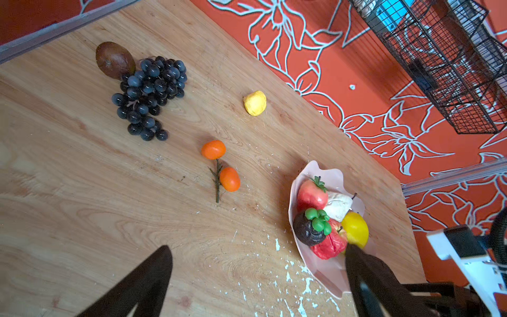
To carry the small yellow fruit located at <254, 100> over to the red fruit located at <331, 247>, should the arm head toward the right side of the frame?
A. yes
B. no
A. yes
If a tracker's offset is estimated x minus true x (rightward positive), and it put the estimate on the small yellow fruit located at <254, 100> when the truth was the red fruit located at <331, 247>, is the offset positive or negative?
A. negative
B. positive
A. negative
Which of the red fruit located at <331, 247> or the small yellow fruit located at <254, 100> leaves more empty space between itself and the top of the image?
A. the small yellow fruit
B. the red fruit
B. the red fruit
